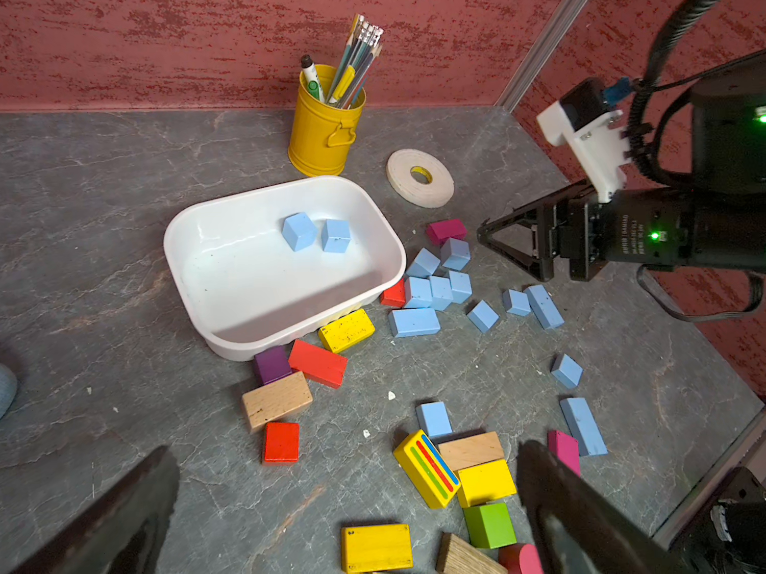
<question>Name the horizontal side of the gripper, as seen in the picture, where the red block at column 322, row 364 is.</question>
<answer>left</answer>
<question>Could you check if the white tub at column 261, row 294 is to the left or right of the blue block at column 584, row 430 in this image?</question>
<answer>left</answer>
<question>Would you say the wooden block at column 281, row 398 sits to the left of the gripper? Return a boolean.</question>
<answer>true</answer>
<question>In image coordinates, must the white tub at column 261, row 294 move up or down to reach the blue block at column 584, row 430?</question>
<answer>down</answer>
